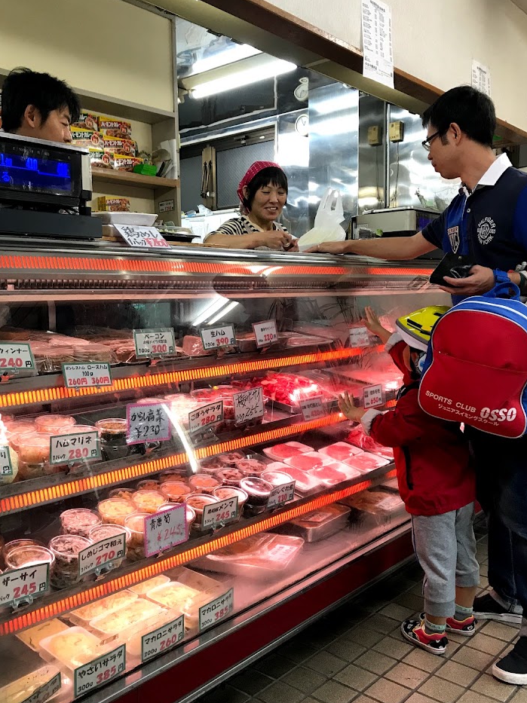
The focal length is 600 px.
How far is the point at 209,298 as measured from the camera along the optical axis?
2436 mm

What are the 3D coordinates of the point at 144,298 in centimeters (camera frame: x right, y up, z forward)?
(-43, 19, 218)

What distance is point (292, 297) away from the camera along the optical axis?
299cm

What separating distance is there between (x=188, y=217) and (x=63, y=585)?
22.5ft

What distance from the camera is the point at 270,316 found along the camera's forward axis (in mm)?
2903

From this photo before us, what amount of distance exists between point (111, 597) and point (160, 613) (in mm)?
219

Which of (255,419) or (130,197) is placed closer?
(255,419)

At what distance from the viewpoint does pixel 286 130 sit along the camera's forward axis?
7203 millimetres

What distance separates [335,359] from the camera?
3.09 meters

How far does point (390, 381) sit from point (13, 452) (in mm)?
2266

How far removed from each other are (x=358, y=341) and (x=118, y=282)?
5.27 ft

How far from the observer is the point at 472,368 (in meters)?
2.22

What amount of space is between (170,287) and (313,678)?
5.74 feet

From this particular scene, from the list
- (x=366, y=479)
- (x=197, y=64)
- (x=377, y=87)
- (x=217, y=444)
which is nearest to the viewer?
(x=217, y=444)

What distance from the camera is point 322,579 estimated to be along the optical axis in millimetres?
2587

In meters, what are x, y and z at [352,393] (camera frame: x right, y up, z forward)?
(0.47, -0.23, 3.21)

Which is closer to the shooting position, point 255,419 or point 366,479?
point 255,419

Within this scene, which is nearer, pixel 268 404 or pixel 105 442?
pixel 105 442

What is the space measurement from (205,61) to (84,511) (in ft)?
21.2

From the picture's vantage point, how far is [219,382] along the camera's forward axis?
2799mm

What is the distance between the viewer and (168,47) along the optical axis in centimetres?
594

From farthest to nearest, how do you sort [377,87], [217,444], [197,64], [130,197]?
[197,64], [130,197], [377,87], [217,444]

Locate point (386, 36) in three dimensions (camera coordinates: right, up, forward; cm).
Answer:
(72, 185, 358)
